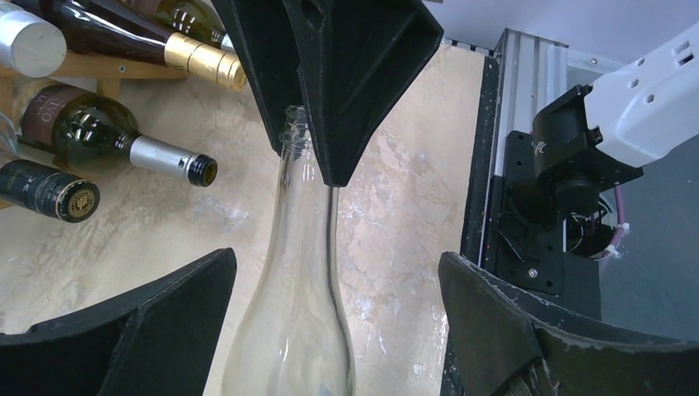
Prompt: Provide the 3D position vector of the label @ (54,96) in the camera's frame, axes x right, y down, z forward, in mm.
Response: -250, -86, 294

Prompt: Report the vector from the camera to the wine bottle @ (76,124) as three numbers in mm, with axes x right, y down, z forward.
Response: -233, -63, 295

